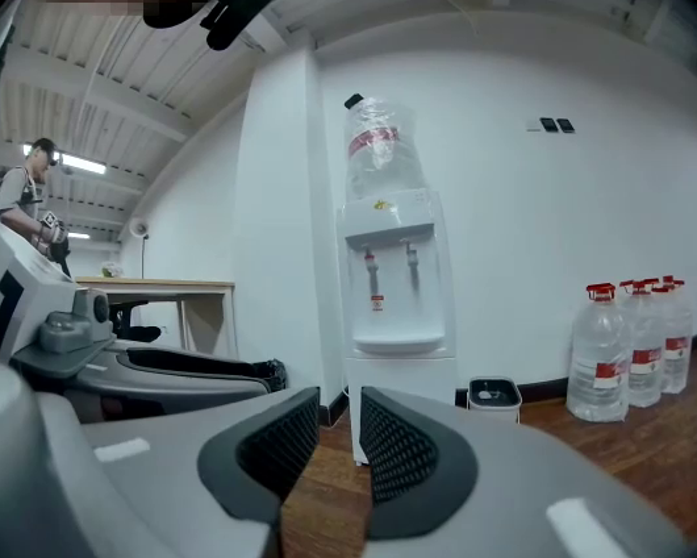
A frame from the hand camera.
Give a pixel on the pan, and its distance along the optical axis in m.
I don't see any pan in this image.

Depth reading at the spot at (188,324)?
1.476 m

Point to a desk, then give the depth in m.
(167,290), 0.853 m

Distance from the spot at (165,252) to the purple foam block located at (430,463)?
I don't see the purple foam block anywhere in the frame.

